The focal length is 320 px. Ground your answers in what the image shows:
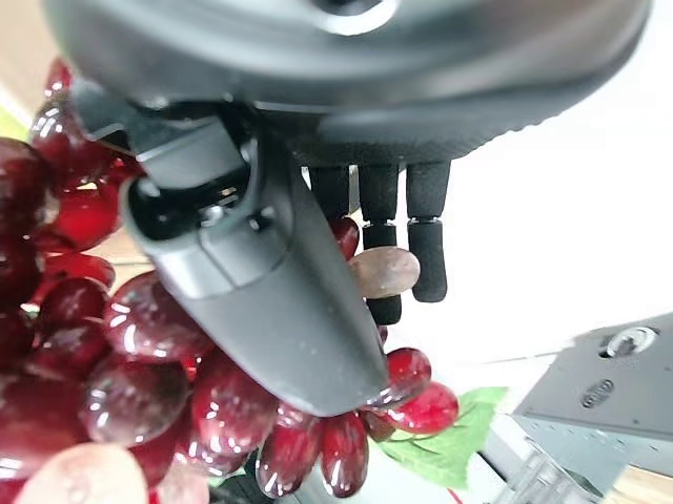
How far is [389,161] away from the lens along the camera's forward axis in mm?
92

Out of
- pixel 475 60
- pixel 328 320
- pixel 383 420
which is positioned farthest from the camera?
pixel 383 420

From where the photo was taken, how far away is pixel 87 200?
101 millimetres

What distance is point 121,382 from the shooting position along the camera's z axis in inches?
3.17

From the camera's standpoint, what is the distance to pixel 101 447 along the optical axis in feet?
0.260

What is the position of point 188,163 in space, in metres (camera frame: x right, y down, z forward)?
(-0.024, -0.016, 0.053)

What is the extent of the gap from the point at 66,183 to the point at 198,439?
85mm

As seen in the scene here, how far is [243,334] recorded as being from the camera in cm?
6.4

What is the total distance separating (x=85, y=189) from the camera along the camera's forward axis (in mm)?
101

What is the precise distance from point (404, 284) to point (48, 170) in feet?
0.383

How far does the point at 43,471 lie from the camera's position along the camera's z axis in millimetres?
72

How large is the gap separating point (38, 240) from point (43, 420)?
52 millimetres

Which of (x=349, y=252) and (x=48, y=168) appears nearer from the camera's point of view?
(x=48, y=168)

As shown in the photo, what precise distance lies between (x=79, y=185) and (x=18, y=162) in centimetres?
1.7

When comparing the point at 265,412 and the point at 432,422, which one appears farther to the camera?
the point at 432,422

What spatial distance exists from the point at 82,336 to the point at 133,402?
23mm

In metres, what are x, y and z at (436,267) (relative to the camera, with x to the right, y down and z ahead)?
(0.049, 0.003, 0.151)

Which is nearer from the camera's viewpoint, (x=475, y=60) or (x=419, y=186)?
(x=475, y=60)

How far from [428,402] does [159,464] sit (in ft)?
0.286

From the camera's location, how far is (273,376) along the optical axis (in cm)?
6.9

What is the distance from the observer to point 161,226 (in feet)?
0.184

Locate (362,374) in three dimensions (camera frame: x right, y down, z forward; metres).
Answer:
(0.007, 0.029, 0.080)

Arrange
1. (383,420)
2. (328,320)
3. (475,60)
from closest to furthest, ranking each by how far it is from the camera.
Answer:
(475,60)
(328,320)
(383,420)
